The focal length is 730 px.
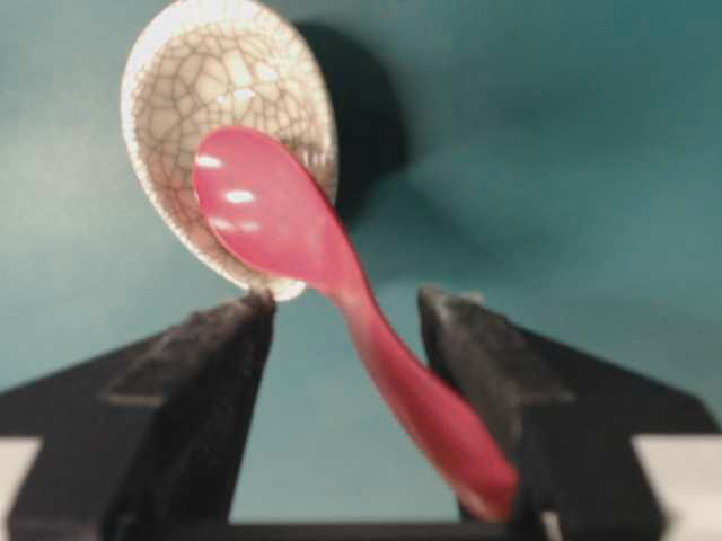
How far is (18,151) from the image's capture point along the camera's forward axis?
25.1 centimetres

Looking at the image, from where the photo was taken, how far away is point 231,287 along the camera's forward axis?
23.8cm

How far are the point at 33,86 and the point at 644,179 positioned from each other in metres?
0.20

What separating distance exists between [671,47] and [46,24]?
0.641 feet

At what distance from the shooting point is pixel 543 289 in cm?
21.5

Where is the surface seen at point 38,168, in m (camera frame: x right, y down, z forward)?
(-0.108, -0.039, 0.249)

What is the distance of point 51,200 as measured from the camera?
249 mm

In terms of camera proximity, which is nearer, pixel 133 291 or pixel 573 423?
pixel 573 423

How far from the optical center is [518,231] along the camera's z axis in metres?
0.21

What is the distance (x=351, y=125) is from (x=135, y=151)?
64mm

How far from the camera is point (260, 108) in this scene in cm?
22.0

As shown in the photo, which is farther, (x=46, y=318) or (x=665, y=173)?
(x=46, y=318)

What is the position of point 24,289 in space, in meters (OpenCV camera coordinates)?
(-0.116, 0.003, 0.255)

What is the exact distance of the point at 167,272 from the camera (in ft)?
0.79

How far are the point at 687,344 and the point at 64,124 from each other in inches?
8.17

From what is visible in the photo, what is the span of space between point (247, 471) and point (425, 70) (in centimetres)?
14.0

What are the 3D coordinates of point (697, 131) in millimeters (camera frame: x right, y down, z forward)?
(94, -41, 201)

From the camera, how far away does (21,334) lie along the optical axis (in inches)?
10.12

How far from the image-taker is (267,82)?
0.21m

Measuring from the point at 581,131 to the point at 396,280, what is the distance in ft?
0.23

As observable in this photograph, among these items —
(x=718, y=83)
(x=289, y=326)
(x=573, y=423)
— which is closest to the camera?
(x=573, y=423)

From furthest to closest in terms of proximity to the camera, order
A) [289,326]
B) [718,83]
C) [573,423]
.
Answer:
[289,326], [718,83], [573,423]
